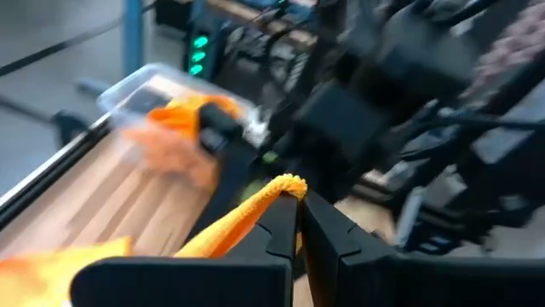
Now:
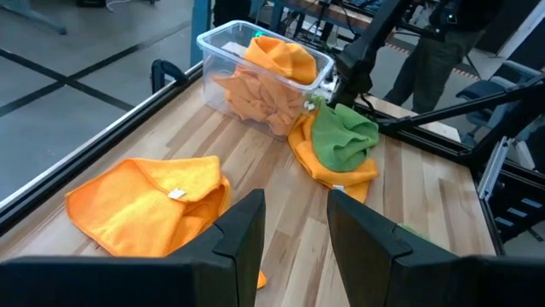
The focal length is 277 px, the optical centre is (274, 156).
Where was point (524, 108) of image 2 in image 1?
[433, 164]
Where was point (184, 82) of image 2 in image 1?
[93, 138]
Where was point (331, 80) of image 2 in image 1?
[264, 121]
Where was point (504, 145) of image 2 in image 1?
[415, 194]
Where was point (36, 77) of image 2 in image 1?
out of view
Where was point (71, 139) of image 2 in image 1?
out of view
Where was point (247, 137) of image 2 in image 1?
[167, 201]
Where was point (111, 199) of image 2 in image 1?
out of view
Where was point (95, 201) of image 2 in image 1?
out of view
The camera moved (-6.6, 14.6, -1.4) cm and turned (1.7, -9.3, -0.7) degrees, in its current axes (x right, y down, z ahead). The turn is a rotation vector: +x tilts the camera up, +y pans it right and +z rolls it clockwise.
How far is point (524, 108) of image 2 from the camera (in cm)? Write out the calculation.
Same point in image 1: (433, 164)
Lens distortion: small
Without the rotation = (433, 164) rotated by (-1.7, 9.3, 0.7) degrees = (500, 176)
Shift in y = 176 - 108 = 68 px
Pixels from centre = 176 - 156 = 20 px
Depth = (focal length * move down - pixels from centre * move ahead) / shift = (277 * 14.6 - 20 * (-1.4)) / 68 = (4044.2 - (-28)) / 68 = 4072.2 / 68 = 59.9 cm
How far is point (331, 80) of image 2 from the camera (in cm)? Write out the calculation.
Same point in image 1: (264, 121)
Lens distortion: small
Without the rotation = (264, 121) rotated by (-1.7, 9.3, 0.7) degrees = (309, 129)
Shift in y = 129 - 80 = 49 px
Pixels from centre = 129 - 156 = -27 px
Depth = (focal length * move down - pixels from centre * move ahead) / shift = (277 * 14.6 - (-27) * (-1.4)) / 49 = (4044.2 - 37.8) / 49 = 4006.4 / 49 = 81.8 cm
